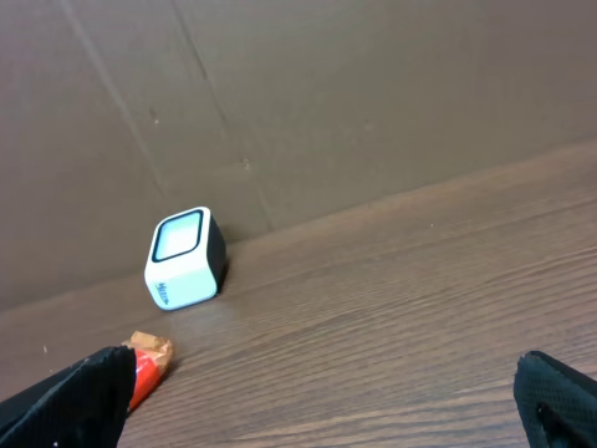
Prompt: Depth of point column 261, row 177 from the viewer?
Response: 637 millimeters

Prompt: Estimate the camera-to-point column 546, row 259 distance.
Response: 371 millimeters

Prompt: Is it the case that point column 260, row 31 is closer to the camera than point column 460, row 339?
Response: no

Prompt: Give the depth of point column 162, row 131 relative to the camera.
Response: 620 millimeters

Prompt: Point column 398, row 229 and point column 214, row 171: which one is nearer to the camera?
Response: point column 398, row 229

